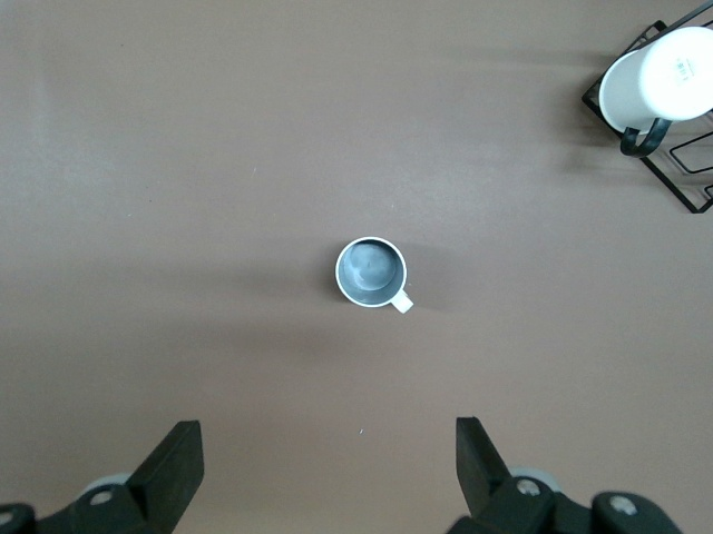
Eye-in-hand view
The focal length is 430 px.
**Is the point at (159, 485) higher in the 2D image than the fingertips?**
No

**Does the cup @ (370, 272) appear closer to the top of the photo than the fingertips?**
Yes

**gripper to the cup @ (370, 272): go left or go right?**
Right

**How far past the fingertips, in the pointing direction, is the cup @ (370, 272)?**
~43.1 cm

